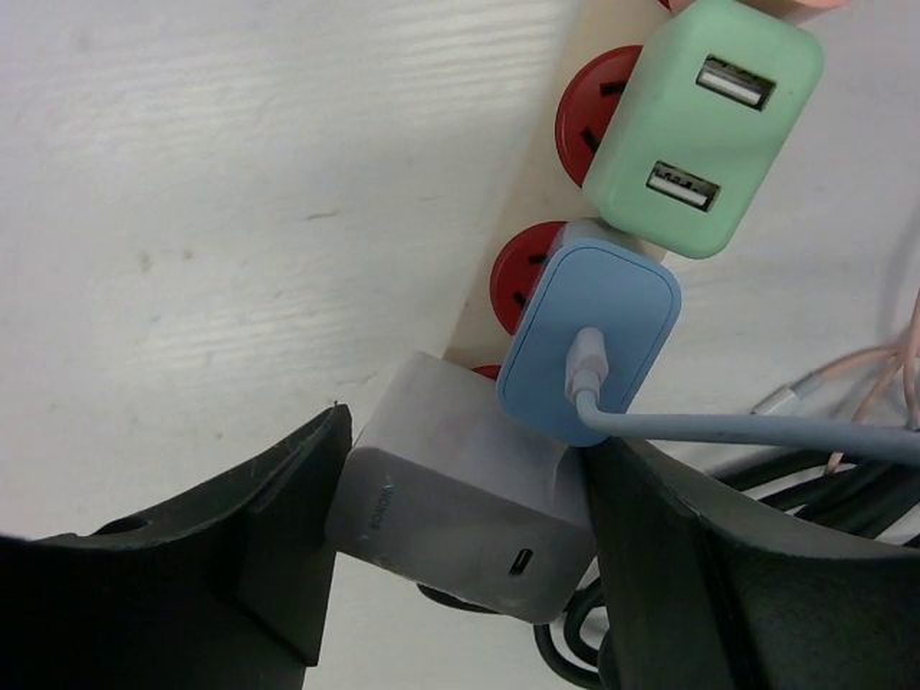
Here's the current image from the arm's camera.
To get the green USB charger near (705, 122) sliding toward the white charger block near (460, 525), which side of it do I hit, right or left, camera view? right
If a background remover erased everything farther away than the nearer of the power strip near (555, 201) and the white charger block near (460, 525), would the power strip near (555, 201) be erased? yes
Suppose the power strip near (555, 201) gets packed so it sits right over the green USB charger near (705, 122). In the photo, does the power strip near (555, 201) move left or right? right
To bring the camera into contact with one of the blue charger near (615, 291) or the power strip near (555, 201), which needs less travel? the blue charger
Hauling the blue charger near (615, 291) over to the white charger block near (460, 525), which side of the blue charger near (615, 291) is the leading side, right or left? left
